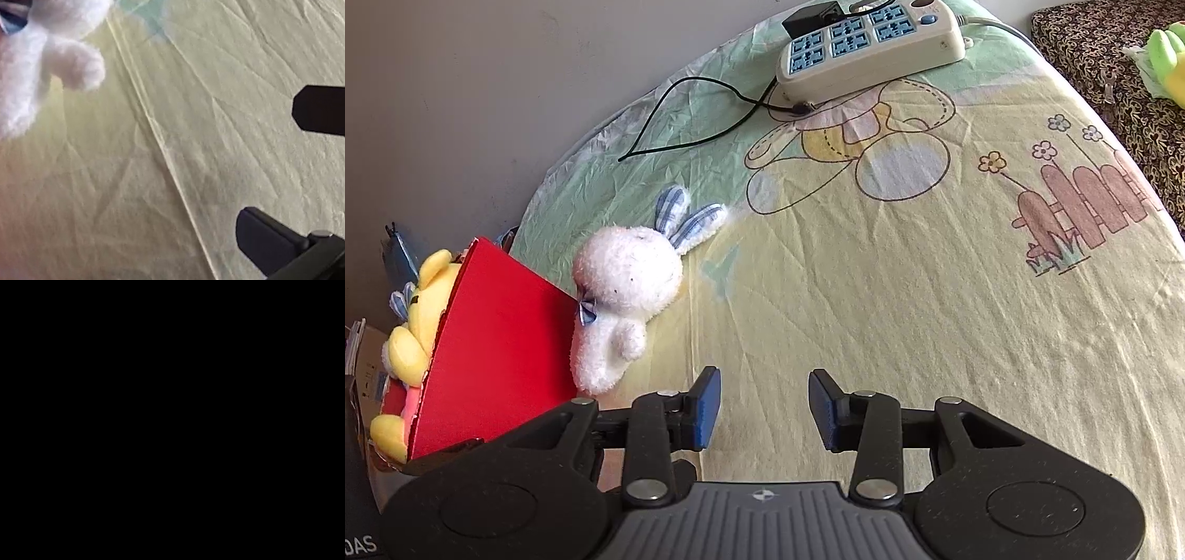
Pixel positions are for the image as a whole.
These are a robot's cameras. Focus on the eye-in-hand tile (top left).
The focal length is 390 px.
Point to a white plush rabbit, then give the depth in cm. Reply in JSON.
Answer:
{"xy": [19, 24], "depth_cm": 16.1}

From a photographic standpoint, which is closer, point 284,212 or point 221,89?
point 284,212

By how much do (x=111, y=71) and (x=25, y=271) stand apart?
0.116 meters

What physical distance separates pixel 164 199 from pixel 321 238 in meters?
0.098

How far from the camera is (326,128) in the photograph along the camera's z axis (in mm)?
141

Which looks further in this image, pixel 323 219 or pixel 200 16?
pixel 200 16

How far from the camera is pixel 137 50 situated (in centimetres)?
22.0

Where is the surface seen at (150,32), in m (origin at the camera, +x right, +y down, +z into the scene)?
(-0.013, -0.064, 0.227)

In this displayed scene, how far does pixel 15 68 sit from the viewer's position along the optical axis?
158 mm

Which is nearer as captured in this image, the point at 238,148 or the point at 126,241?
the point at 126,241

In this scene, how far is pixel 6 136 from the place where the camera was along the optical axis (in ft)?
0.520

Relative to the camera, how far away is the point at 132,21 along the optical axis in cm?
22.9

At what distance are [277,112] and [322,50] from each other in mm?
65

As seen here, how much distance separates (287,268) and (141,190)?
0.364 feet

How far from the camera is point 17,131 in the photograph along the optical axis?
0.534 ft

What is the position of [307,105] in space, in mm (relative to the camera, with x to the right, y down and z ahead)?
(54, -13, 149)

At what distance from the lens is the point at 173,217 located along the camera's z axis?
0.183 metres

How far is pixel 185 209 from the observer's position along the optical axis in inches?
7.30
